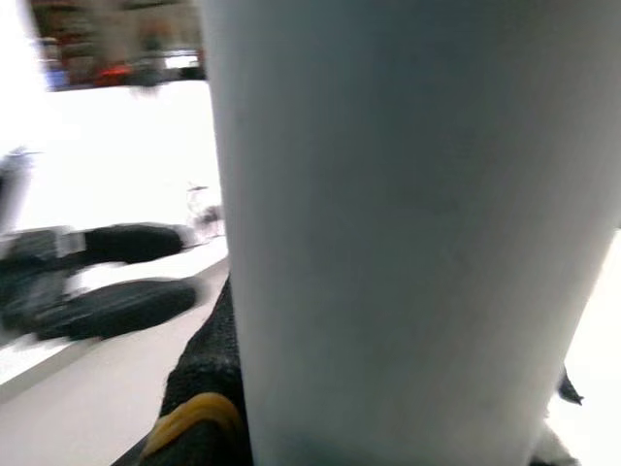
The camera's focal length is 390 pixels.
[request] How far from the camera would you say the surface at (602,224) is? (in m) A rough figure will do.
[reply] Approximately 0.05 meters.
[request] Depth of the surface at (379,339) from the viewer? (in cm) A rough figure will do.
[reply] Approximately 5 centimeters.
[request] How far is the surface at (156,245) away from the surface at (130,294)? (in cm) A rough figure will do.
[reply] Approximately 8 centimeters.
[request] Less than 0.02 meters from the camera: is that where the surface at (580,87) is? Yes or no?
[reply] No.
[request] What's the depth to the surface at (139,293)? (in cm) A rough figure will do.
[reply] Approximately 20 centimeters.
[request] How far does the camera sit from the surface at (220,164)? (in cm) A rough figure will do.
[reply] Approximately 6 centimeters.
